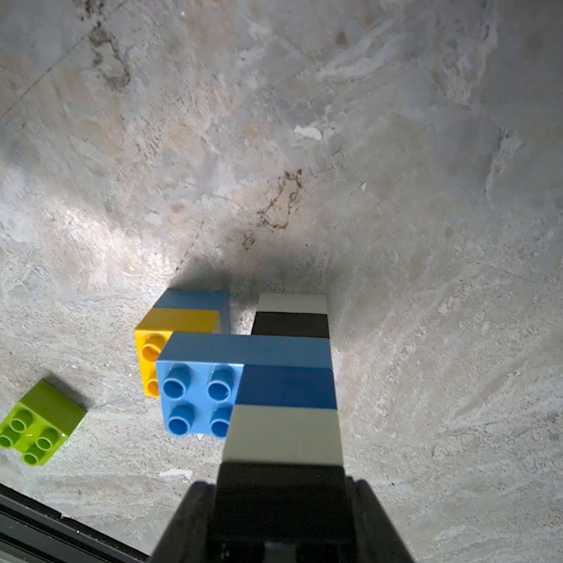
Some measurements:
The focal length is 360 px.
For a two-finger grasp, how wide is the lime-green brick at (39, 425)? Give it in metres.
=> ~0.032 m
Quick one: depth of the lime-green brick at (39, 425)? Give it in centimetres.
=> ~20.3 cm
